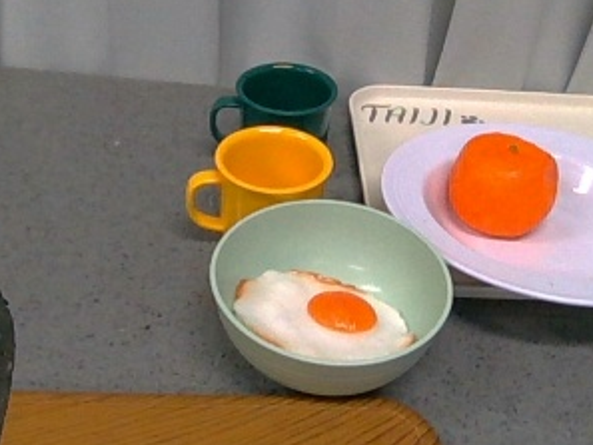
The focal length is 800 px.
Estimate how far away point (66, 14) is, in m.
0.719
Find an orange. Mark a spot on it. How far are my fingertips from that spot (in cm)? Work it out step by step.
Where the fingertips would meet: pixel (347, 320), depth ≈ 10.2 cm
Orange: pixel (504, 178), depth ≈ 53.6 cm
Forward = object depth − fingertip depth = 53.6 − 10.2 = 43.4 cm
Right of the fingertips ≈ 15.0 cm
Down from the fingertips ≈ -1.6 cm
Total distance = √(forward² + right² + down²) = √(43.4² + 15.0² + (-1.6)²) = 45.9 cm
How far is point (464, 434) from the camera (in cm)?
42.5
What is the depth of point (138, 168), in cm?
62.4
